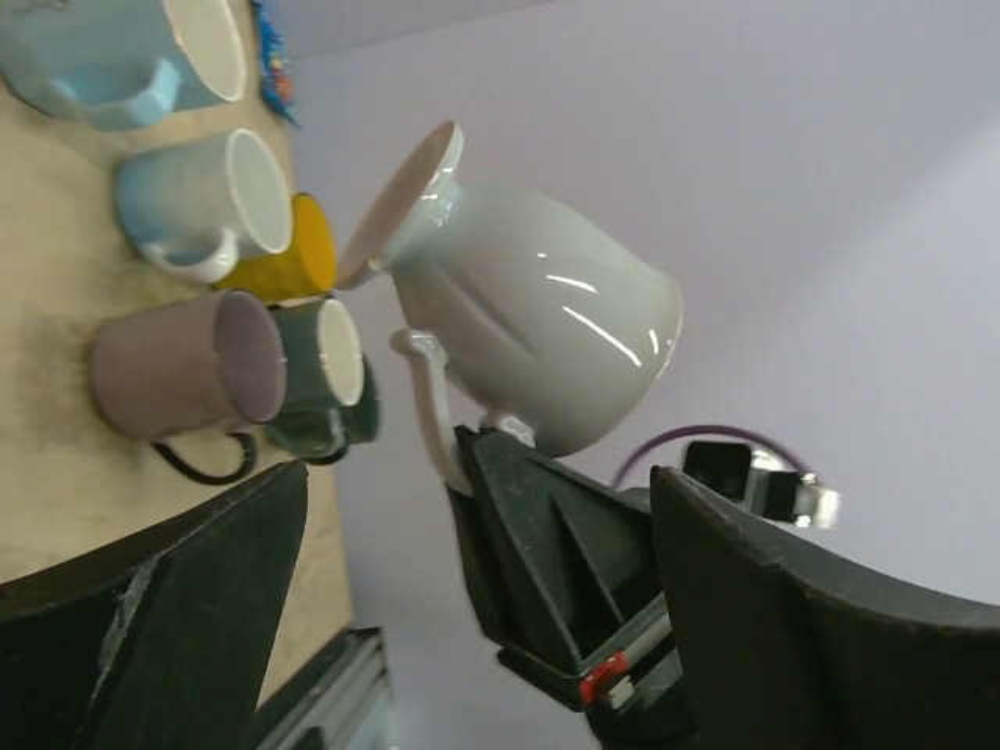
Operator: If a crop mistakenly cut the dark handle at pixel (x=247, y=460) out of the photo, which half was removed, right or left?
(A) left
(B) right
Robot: (A)
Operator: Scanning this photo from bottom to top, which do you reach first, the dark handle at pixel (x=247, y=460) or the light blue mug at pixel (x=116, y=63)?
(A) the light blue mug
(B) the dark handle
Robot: (B)
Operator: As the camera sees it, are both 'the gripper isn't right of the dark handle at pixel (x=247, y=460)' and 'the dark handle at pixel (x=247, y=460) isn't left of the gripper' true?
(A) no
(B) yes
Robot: (A)
